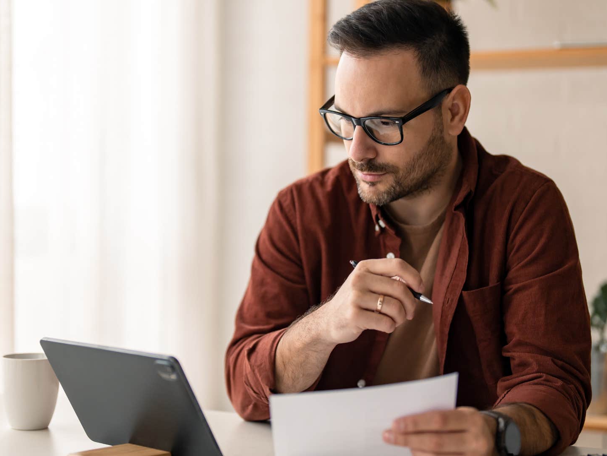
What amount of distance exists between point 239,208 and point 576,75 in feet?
4.47

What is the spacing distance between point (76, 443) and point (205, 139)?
79.0 inches

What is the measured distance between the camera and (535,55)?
2.32m

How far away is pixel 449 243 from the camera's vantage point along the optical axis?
1.43m

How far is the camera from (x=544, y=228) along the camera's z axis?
136 centimetres

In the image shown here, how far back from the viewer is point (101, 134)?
2.36 meters

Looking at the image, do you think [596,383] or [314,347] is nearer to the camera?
[314,347]

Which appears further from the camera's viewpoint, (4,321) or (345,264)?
(4,321)

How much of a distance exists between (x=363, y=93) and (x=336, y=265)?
347mm

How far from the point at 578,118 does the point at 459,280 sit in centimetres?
149

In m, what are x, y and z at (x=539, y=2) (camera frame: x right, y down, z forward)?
(0.81, -0.77, 2.69)

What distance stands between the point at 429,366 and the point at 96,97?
4.57ft

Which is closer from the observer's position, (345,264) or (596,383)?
(345,264)

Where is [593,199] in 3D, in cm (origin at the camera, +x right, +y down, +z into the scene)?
(97, -10, 264)

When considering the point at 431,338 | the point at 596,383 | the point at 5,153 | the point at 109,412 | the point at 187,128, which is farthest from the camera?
the point at 187,128

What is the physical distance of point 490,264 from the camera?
140cm

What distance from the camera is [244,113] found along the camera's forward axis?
3164 millimetres

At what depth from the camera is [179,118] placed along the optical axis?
2.79m

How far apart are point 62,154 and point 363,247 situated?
1039 mm

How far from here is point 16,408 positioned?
112 cm

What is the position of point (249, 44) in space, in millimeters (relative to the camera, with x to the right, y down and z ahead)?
(-219, -746, 3147)

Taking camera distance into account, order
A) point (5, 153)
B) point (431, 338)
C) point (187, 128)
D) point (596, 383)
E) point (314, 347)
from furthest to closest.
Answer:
point (187, 128), point (596, 383), point (5, 153), point (431, 338), point (314, 347)

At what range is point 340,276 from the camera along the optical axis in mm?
1500
